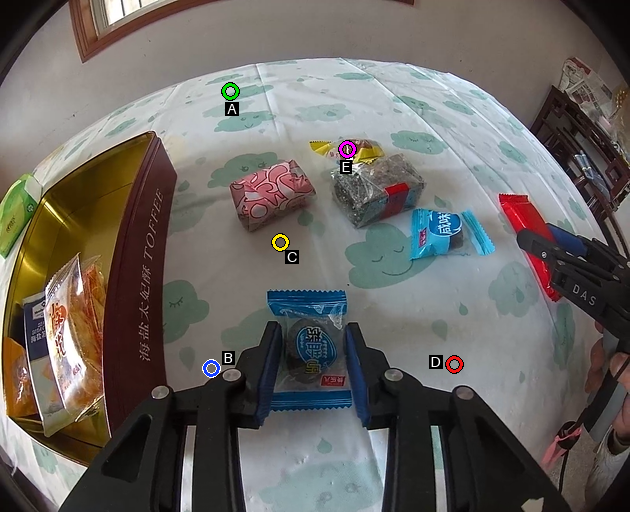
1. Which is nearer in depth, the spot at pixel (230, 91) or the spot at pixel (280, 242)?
spot at pixel (280, 242)
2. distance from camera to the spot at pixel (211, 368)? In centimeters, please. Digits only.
11.8
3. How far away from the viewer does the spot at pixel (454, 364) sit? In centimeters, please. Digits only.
11.9
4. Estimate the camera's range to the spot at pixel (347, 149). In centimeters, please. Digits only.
17.0
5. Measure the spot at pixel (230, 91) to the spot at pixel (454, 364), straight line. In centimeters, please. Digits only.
41.8
